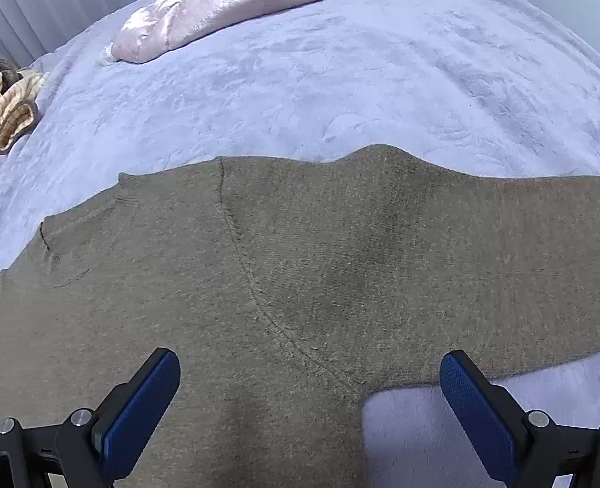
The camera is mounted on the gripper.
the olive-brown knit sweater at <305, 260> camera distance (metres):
0.179
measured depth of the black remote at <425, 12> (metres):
Not in frame
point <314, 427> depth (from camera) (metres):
0.138
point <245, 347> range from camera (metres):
0.167
